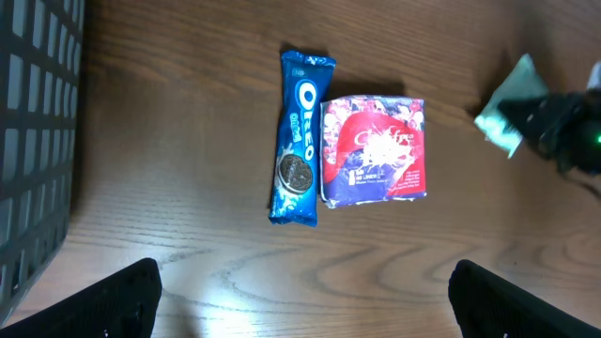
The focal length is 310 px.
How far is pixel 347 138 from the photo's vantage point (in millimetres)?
332

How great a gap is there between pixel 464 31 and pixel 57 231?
54.4 centimetres

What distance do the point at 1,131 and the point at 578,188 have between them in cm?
78.3

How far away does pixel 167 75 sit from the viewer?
0.316 m

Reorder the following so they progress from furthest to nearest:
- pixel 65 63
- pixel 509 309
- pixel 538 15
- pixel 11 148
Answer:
pixel 538 15 → pixel 65 63 → pixel 11 148 → pixel 509 309

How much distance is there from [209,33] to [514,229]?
1.819 feet

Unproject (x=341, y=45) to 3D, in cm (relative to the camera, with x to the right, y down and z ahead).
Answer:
(4.8, -15.4, 37.7)

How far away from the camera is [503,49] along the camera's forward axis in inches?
18.32

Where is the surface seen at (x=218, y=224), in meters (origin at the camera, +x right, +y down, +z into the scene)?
(-0.097, 0.063, 0.349)

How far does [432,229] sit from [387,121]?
0.207 meters

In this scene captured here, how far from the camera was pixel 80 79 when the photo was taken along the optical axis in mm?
292

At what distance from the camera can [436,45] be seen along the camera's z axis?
0.424 metres

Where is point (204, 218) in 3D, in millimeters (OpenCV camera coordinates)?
(-111, 55, 344)

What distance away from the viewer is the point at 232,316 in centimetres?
36.6

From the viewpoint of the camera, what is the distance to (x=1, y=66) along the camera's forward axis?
149 mm

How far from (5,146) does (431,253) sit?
481mm

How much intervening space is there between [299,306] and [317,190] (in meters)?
0.160

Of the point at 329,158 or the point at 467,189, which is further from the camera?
the point at 467,189

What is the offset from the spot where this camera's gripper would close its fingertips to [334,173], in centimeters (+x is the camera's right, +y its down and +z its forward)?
(3.6, -3.0, 24.1)

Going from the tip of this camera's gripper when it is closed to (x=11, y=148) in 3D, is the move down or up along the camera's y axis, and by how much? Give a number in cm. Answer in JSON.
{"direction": "up", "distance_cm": 4.5}

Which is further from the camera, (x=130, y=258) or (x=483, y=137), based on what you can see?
(x=483, y=137)

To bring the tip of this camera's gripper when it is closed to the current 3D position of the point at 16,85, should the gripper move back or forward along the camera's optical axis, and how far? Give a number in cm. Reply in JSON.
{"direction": "forward", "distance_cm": 7.1}

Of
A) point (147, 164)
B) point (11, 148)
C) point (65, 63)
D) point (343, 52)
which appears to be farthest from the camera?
point (343, 52)

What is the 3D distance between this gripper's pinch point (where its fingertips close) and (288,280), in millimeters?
309

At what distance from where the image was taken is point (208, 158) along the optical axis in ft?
1.111

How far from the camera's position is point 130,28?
11.85 inches
